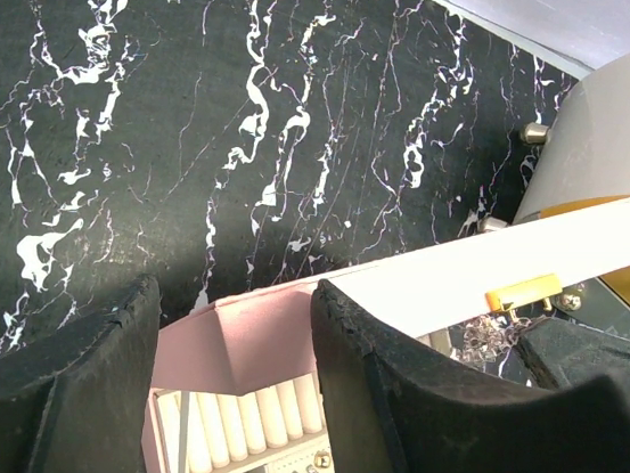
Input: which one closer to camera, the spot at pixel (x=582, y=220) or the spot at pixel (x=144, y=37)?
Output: The spot at pixel (x=582, y=220)
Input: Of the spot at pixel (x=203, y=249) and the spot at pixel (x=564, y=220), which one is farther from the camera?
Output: The spot at pixel (x=203, y=249)
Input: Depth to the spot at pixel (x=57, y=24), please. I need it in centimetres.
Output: 33.7 cm
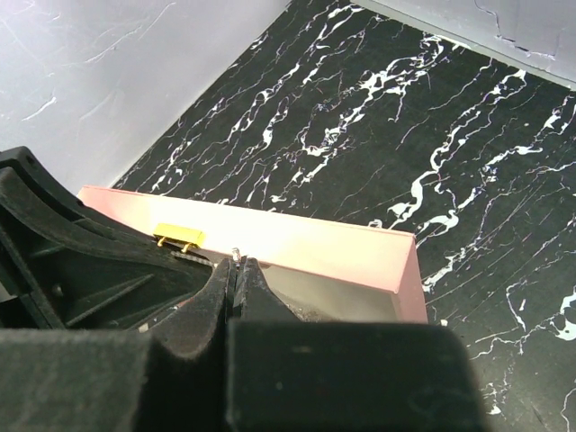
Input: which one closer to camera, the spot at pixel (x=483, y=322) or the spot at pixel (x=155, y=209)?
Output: The spot at pixel (x=155, y=209)
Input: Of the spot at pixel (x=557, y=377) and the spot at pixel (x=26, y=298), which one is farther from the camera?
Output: The spot at pixel (x=557, y=377)
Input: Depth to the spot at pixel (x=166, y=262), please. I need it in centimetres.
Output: 20.1 cm
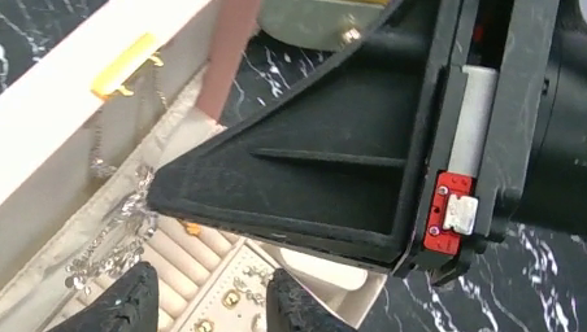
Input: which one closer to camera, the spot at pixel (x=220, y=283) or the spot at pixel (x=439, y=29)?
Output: The spot at pixel (x=439, y=29)
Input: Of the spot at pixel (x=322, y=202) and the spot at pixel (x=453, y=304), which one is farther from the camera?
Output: The spot at pixel (x=453, y=304)
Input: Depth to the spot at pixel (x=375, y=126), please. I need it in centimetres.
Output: 17.2 cm
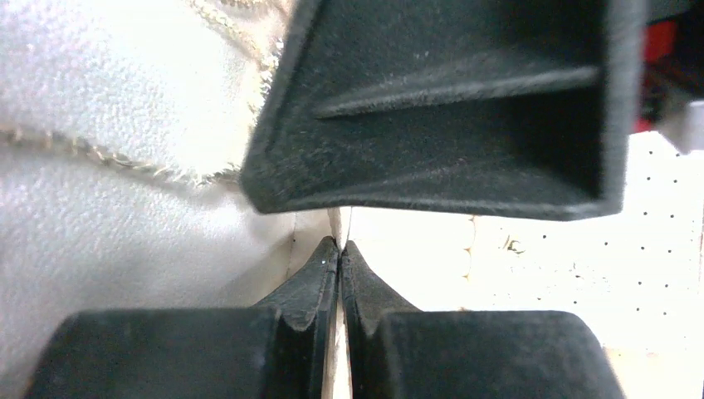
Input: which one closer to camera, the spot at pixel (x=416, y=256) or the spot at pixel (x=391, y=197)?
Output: The spot at pixel (x=391, y=197)
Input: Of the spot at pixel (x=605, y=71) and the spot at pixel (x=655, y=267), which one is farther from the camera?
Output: The spot at pixel (x=655, y=267)
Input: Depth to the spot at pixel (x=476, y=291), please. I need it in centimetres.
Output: 16.6 cm
